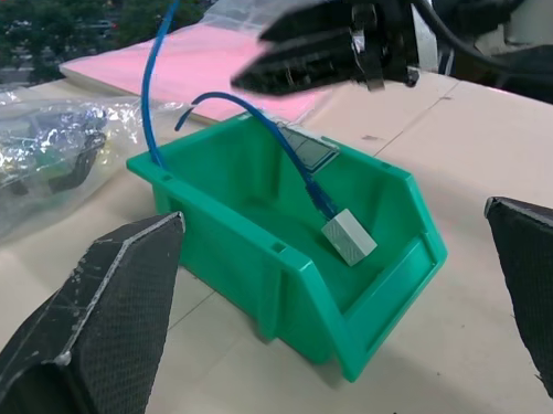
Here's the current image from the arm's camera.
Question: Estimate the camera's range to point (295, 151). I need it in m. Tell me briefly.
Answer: 0.317 m.

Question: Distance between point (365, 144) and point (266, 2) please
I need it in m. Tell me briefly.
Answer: 0.364 m or so.

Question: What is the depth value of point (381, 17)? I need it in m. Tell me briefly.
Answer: Roughly 0.216 m.

